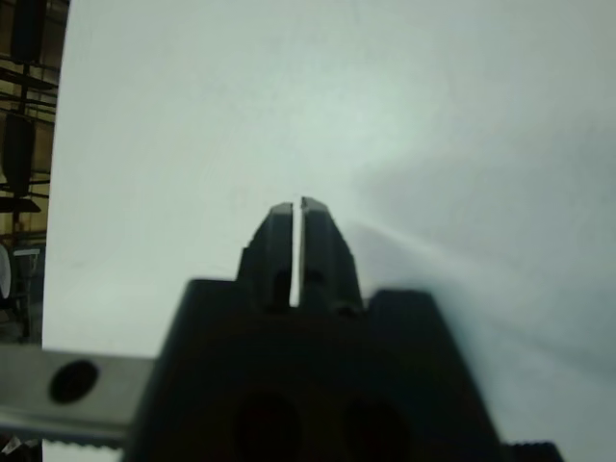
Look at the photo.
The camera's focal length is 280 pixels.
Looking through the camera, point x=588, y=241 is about 10.3 centimetres away.
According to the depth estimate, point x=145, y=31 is 25.8 centimetres from the camera.
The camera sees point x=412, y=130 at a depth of 13.6 centimetres.
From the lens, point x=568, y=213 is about 10.6 centimetres away.
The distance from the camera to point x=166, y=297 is 25.1 centimetres.
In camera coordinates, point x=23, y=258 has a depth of 196.8 centimetres.
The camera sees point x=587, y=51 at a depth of 10.0 centimetres.
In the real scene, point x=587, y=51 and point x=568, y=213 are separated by 6.1 centimetres, point to point.
